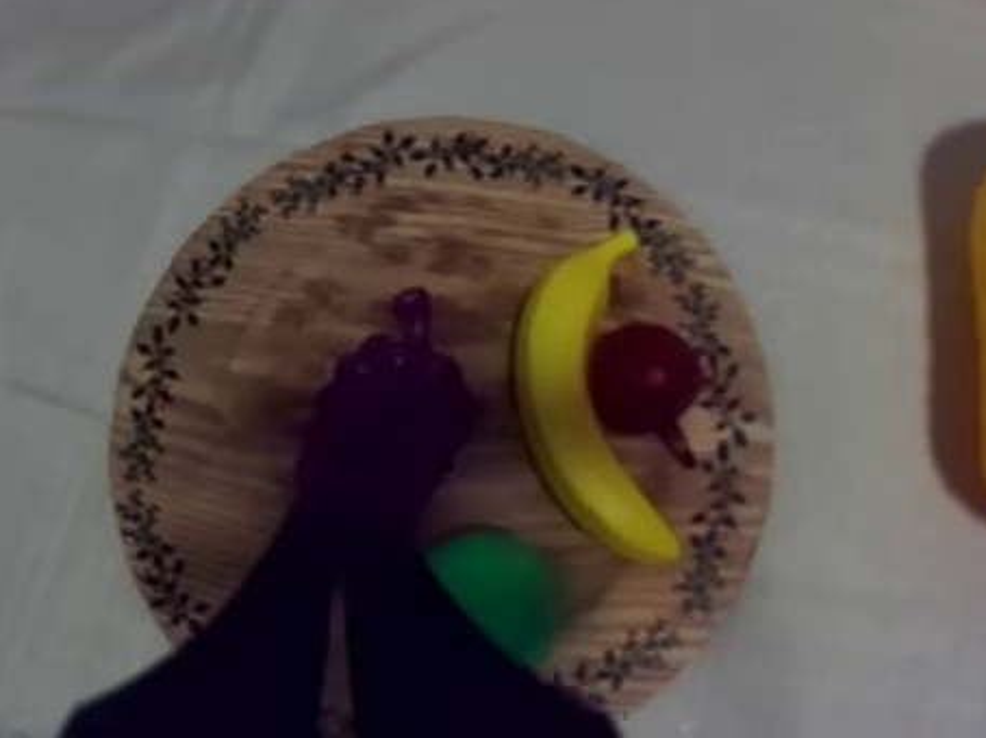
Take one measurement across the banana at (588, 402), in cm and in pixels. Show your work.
Real size ≈ 12.3 cm
Endpoints: (569, 259), (608, 545)
Apparent size = √((608 − 569)² + (545 − 259)²) = 289 px
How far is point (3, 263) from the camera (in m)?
0.445
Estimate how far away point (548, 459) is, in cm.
33.5
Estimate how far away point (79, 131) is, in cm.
46.1
